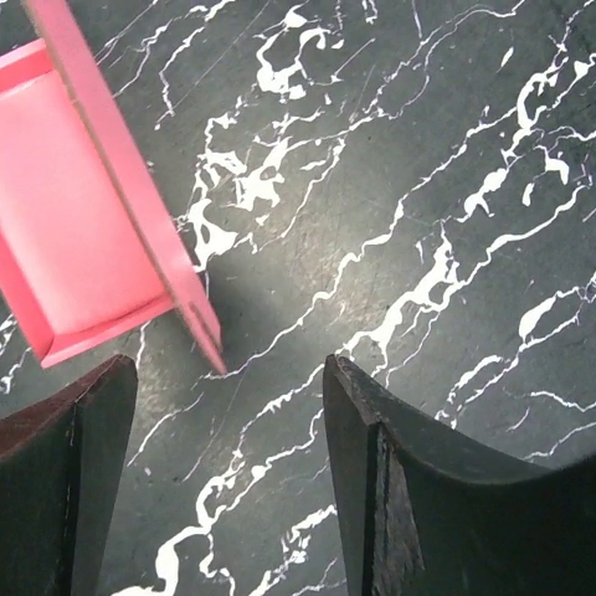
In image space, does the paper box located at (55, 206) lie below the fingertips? No
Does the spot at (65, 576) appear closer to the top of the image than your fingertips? No
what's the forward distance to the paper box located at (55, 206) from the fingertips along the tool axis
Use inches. 4.7 in
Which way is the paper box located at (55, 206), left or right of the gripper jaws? Left
